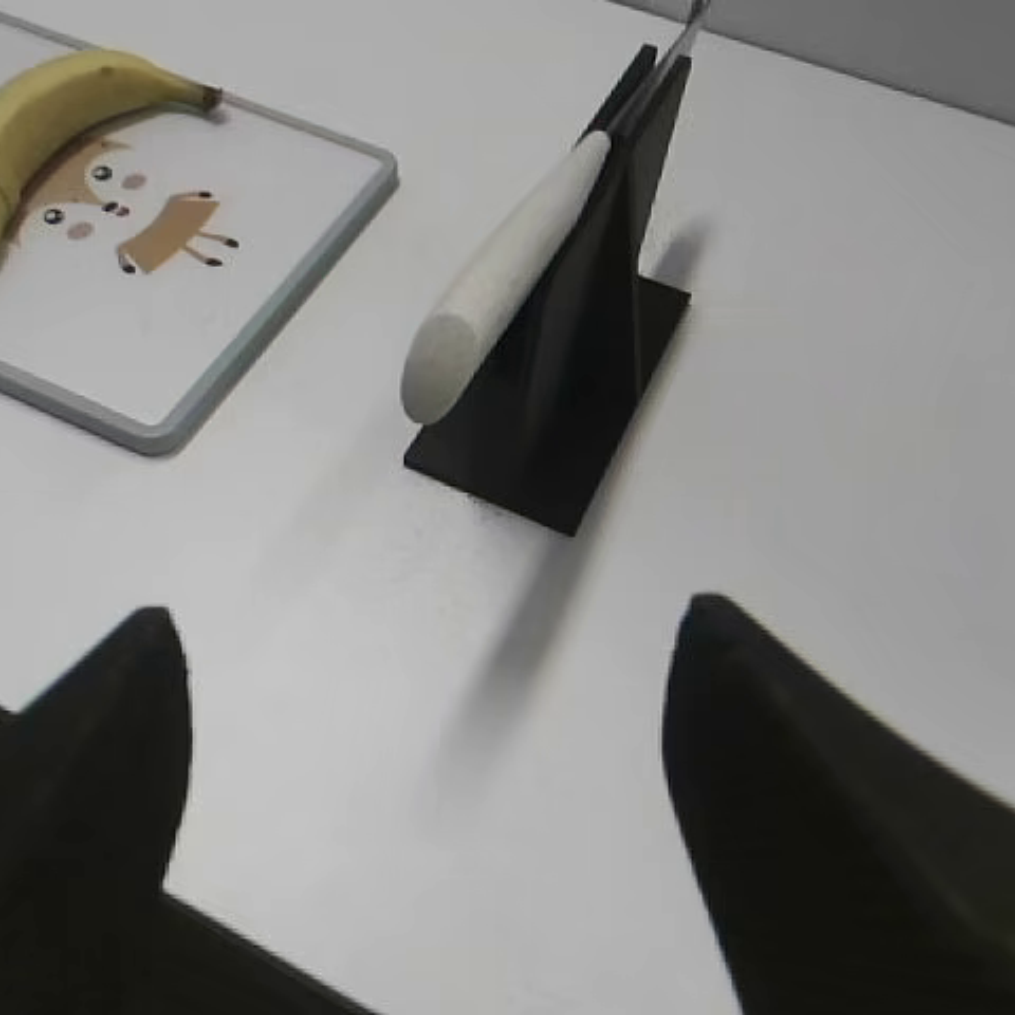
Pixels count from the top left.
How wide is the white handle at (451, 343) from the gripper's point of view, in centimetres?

1.8 cm

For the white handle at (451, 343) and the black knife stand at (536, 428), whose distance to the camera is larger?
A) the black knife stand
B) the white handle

A

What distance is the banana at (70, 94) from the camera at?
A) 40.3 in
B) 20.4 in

B

